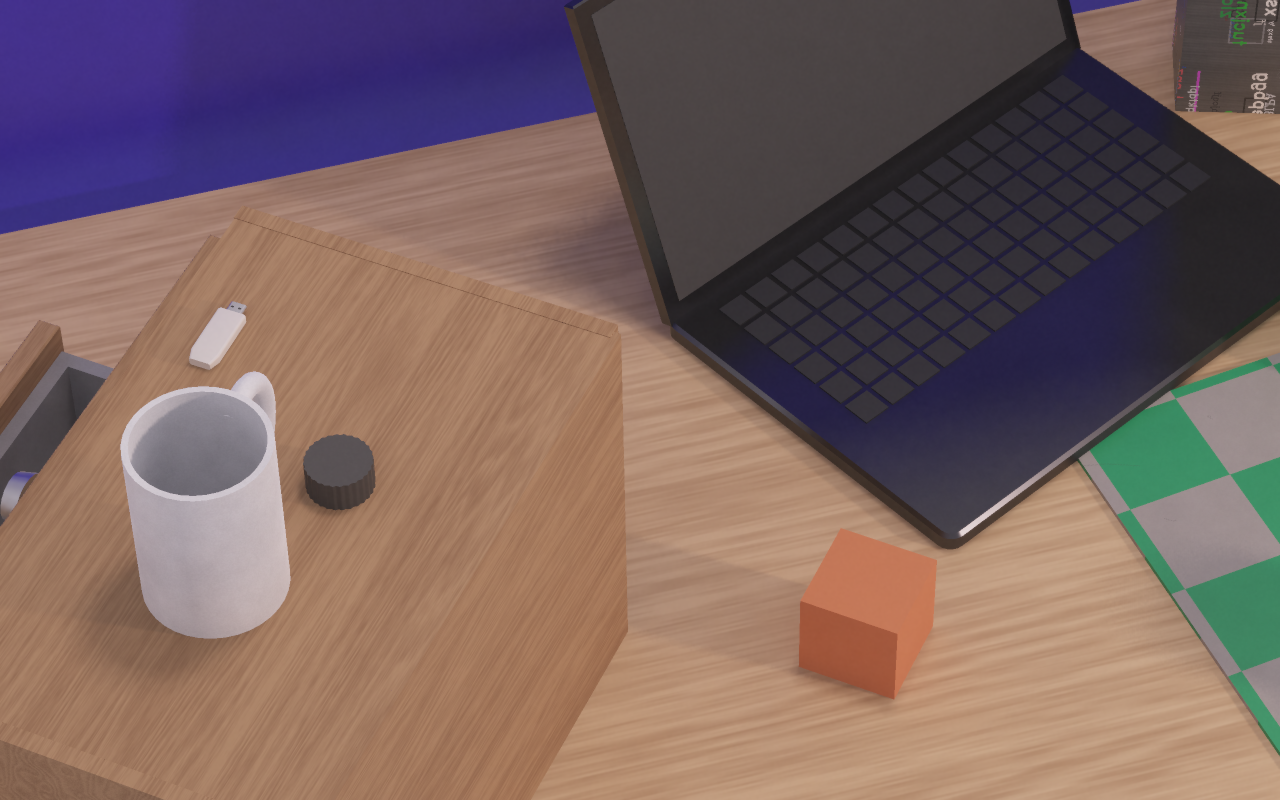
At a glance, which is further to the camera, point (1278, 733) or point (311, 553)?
point (1278, 733)

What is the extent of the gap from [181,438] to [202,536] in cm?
6.1

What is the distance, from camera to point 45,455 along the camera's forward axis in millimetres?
2145

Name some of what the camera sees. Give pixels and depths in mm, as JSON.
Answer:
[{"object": "mug", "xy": [199, 535], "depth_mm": 1797}, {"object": "cube", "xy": [867, 613], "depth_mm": 2067}]

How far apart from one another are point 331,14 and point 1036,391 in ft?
1.446

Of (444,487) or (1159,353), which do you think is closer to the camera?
(444,487)

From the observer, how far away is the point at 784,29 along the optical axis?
2.249 meters

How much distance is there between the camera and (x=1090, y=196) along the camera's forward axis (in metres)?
2.311

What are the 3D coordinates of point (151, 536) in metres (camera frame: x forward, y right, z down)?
(1.809, -0.207, 0.058)

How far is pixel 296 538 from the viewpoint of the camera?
188.6cm

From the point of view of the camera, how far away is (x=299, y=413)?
1936 mm

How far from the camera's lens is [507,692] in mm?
1970

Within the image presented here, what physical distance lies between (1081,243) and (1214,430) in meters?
0.141

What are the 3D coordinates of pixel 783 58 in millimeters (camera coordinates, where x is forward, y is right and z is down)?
(2254, 76, -181)

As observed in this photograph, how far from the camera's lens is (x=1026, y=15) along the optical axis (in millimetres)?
2360

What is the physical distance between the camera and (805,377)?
7.300ft

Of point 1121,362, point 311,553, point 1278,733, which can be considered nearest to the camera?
point 311,553

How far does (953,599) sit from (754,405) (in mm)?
165
